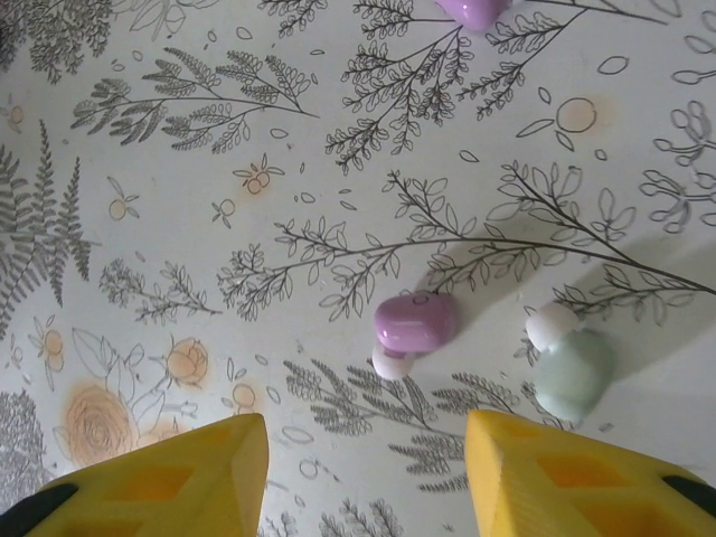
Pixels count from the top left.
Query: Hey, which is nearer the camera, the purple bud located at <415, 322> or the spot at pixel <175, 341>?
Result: The purple bud located at <415, 322>
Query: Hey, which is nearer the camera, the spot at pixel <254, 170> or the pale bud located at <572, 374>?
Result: The pale bud located at <572, 374>
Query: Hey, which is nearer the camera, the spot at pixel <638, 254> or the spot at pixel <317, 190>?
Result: The spot at pixel <638, 254>
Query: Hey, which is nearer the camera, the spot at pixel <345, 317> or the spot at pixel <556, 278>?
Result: The spot at pixel <556, 278>
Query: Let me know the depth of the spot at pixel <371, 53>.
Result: 12.8 centimeters
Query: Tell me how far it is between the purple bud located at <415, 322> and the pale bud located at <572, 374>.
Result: 4.2 centimeters
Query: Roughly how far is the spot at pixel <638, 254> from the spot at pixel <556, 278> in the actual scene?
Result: 1.9 centimeters
